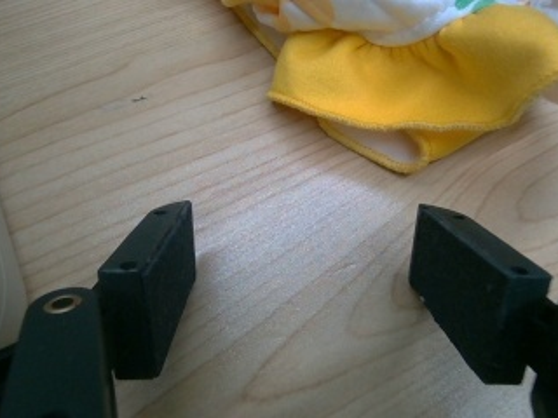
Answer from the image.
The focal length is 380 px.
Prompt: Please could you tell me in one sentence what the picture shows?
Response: Two black gripper fingers are over a light wood-grain surface, with a ruffled yellow and white piece of fabric lying near the top.

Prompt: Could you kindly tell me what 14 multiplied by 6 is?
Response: 14 multiplied by 6 is 84.

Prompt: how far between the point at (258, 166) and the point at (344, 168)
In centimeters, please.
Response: 2.8

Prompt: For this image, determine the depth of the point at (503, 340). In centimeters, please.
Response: 6.7

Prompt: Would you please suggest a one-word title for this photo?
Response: Fabric

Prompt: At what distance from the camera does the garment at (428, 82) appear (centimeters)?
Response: 12.0

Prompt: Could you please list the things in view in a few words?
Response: Yellow-and-white cloth, black gripper fingers, wooden surface, white edge

